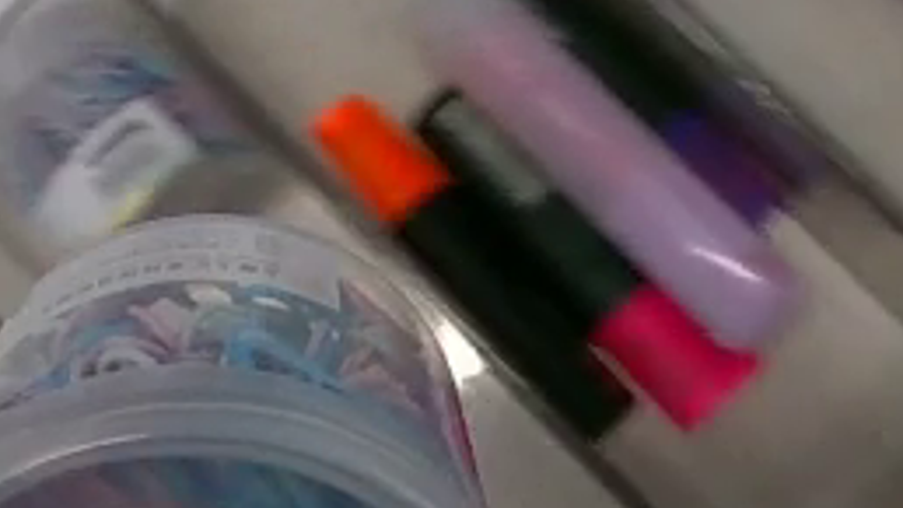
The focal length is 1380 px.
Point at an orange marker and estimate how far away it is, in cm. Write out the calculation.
Position in the image: (379, 162)
Opposite edges: (339, 104), (615, 421)
Apparent span = √((615 − 339)² + (421 − 104)²) = 420 px
Actual span ≈ 10.3 cm
Distance from the camera = focal length × actual span ÷ apparent span = 1380 × 10.3 ÷ 420 = 33.8 cm
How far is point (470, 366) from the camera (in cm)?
35.7
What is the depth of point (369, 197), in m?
0.34
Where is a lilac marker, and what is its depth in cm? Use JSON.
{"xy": [600, 183], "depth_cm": 32.1}
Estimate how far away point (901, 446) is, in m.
0.33
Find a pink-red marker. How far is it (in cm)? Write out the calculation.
Position in the image: (670, 355)
Opposite edges: (419, 126), (727, 401)
Apparent span = √((727 − 419)² + (401 − 126)²) = 413 px
Actual span ≈ 10.2 cm
Distance from the camera = focal length × actual span ÷ apparent span = 1380 × 10.2 ÷ 413 = 34.1 cm
